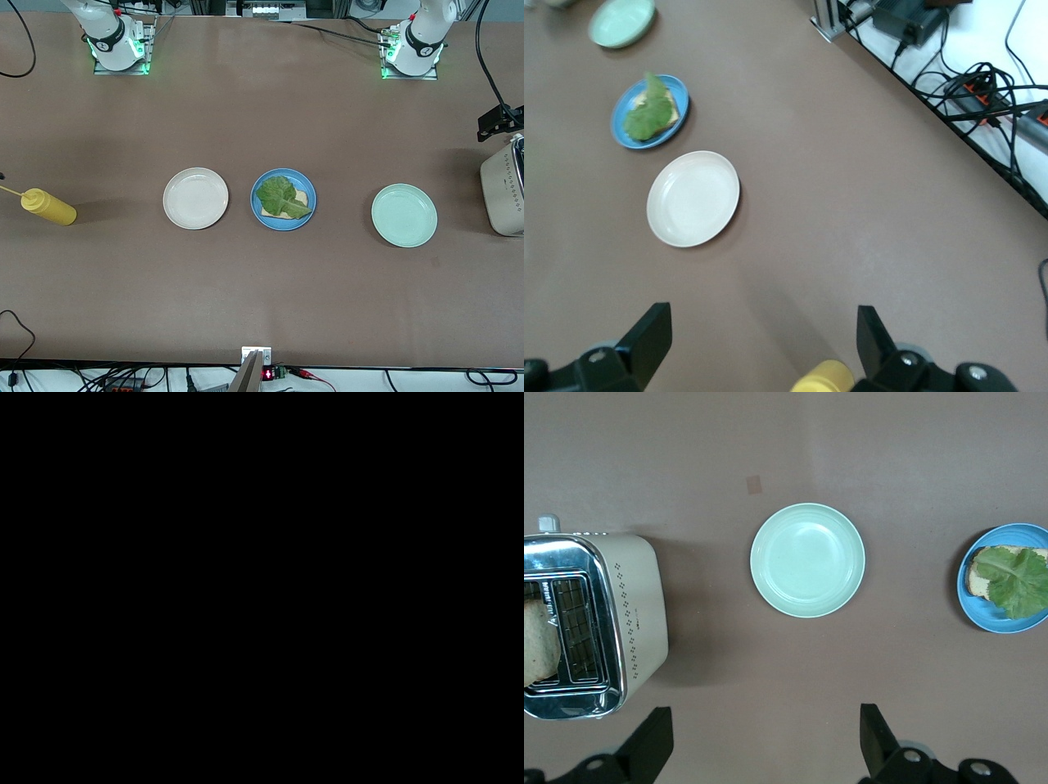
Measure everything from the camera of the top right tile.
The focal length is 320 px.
Input: At what distance from the camera does the cream-white plate seen at column 693, row 198 appear?
Output: around 63.3 cm
Input: Report the depth value at the crinkly green lettuce leaf seen at column 646, row 118.
Output: around 70.0 cm
Input: The spot at pixel column 643, row 223 and the yellow mustard bottle seen at column 822, row 376: which of them is farther from the lens?
Output: the spot at pixel column 643, row 223
Input: Could you work out the distance between the mint-green plate seen at column 622, row 22 and the spot at pixel column 643, row 223?
Output: around 63.3 cm
